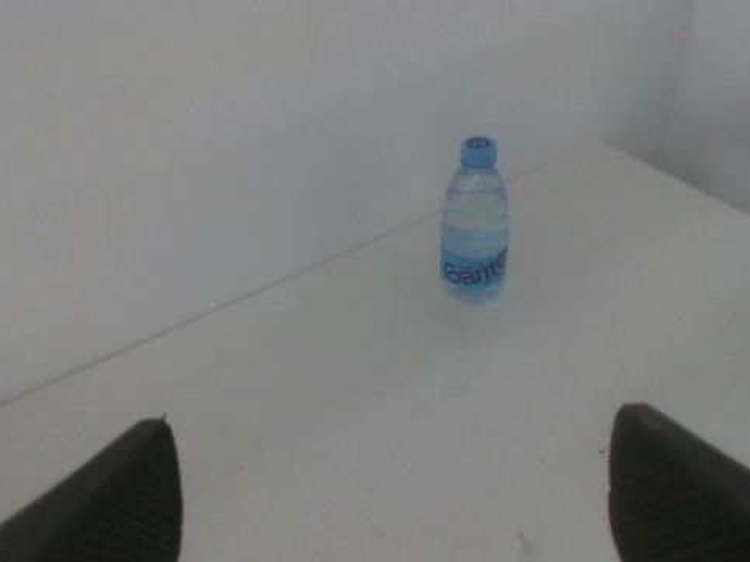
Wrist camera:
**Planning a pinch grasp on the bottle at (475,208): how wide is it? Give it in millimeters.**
61 millimeters

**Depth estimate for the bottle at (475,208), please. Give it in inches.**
24.8 inches

